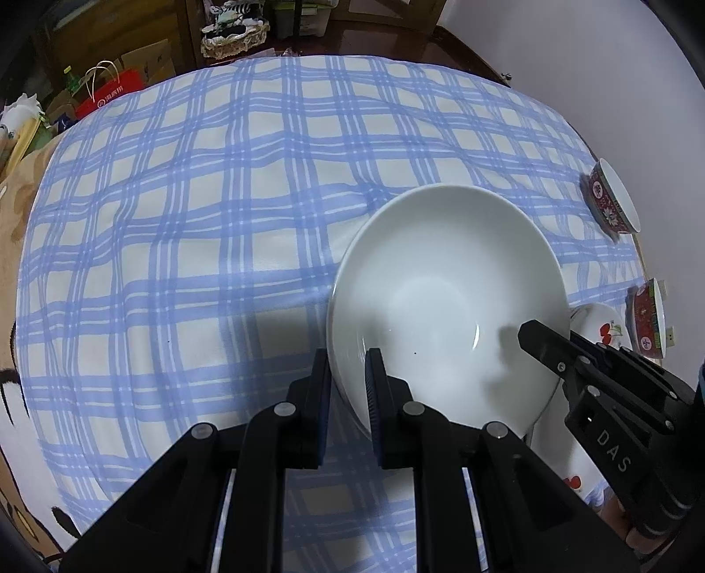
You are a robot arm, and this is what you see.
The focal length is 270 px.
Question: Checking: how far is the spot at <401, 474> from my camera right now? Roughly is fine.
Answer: roughly 14 centimetres

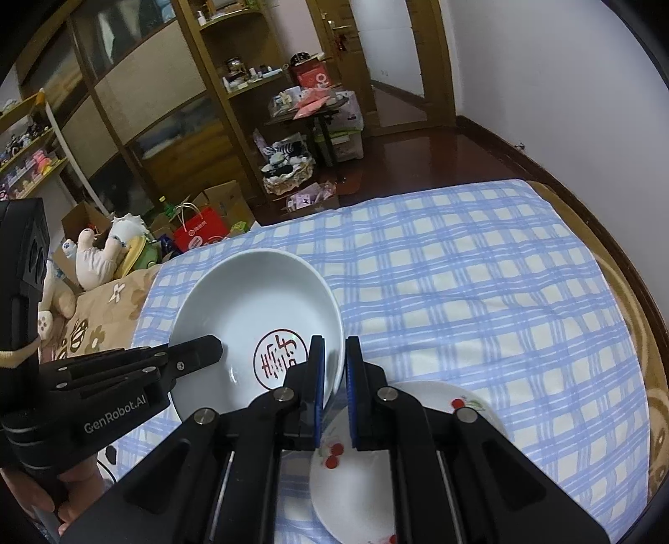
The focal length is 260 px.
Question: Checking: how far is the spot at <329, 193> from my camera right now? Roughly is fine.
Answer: roughly 115 centimetres

